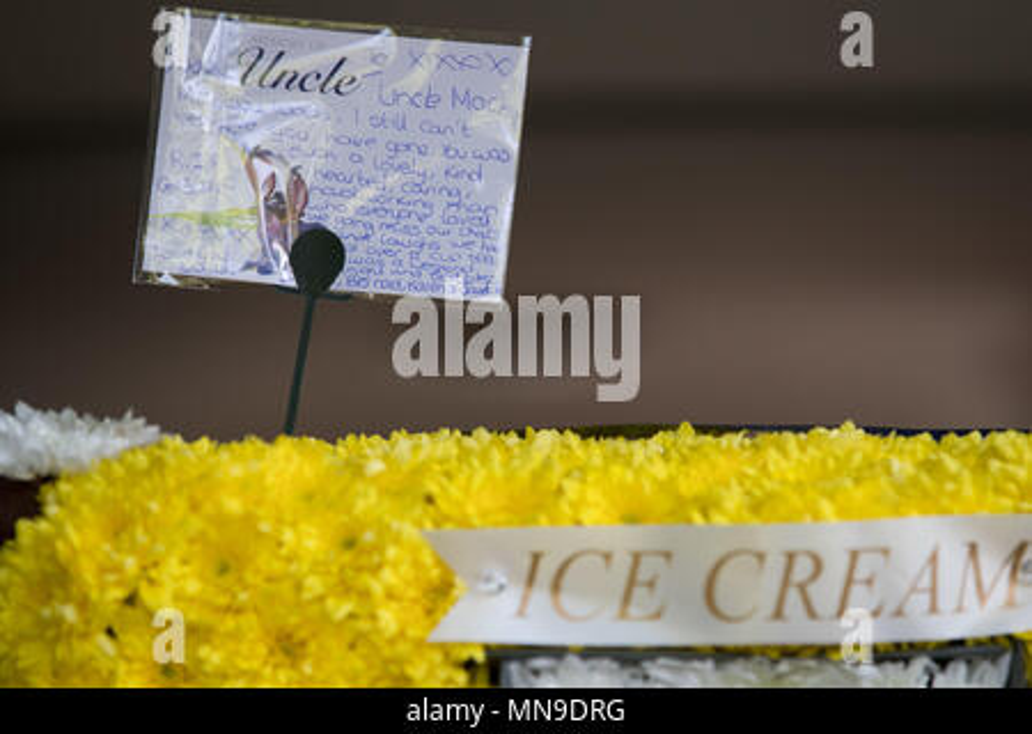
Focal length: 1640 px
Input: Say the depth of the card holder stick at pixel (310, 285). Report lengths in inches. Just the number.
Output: 20.4
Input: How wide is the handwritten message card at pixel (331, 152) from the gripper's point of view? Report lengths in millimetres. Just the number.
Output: 126
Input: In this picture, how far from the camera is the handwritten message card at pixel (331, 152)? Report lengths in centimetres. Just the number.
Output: 57.6
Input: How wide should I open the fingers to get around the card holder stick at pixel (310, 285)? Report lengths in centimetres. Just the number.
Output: 2.2
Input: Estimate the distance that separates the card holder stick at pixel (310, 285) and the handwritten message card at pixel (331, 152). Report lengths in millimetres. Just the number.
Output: 75
